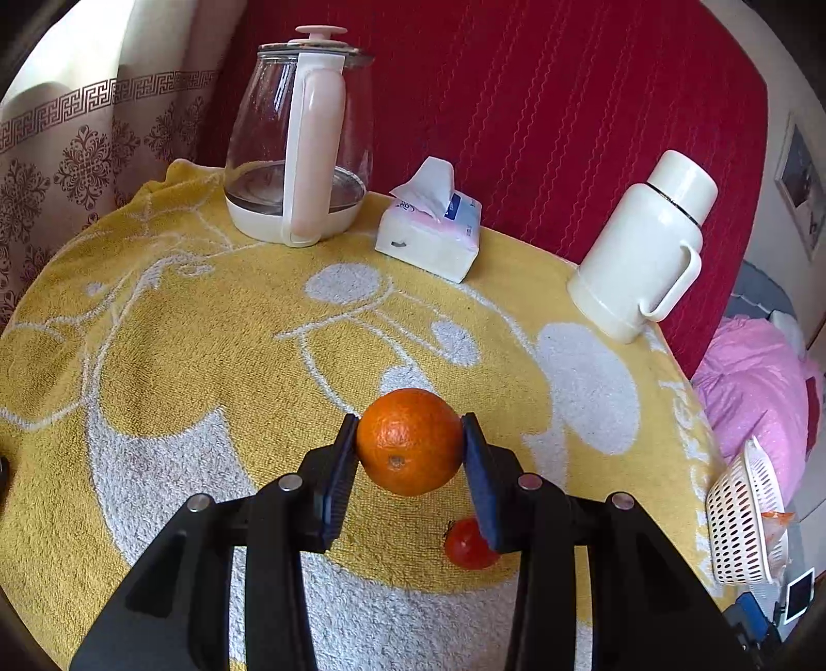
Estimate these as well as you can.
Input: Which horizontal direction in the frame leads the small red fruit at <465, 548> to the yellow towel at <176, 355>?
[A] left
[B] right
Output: A
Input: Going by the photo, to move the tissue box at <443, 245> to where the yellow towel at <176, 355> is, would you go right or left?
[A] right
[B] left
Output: B
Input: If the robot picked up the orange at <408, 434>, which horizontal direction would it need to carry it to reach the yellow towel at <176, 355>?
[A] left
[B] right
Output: A
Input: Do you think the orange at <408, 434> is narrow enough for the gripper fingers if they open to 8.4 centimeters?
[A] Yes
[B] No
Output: A
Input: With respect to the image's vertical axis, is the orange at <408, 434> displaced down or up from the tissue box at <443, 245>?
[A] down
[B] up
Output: A
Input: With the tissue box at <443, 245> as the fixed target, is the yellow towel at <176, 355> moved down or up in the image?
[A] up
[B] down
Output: A
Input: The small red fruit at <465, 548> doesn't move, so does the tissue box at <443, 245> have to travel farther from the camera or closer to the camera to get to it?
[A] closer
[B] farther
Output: A
